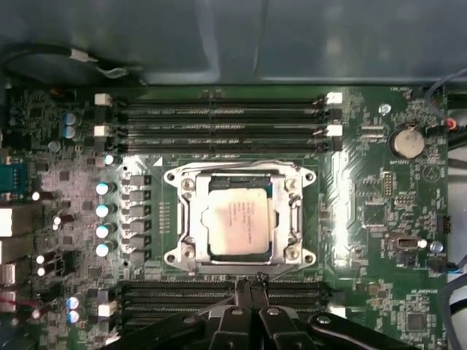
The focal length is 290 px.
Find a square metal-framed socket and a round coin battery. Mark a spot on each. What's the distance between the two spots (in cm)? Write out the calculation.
Square metal-framed socket: at (180, 219), depth ~ 19.6 cm
Round coin battery: at (406, 143), depth ~ 19.3 cm
Difference in the image plane ~ 16.1 cm
Depth difference = 19.6 - 19.3 = 0.3 cm
Straight-line distance = sqrt(difference in the image plane**2 + depth difference**2) = sqrt(16.1**2 + 0.3**2) = 16.1 cm
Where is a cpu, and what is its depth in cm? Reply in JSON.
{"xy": [238, 221], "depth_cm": 19.1}
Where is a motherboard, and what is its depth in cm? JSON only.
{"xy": [379, 211], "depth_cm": 19.9}
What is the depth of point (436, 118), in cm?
19.8
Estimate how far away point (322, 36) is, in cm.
13.6
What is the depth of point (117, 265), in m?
0.201
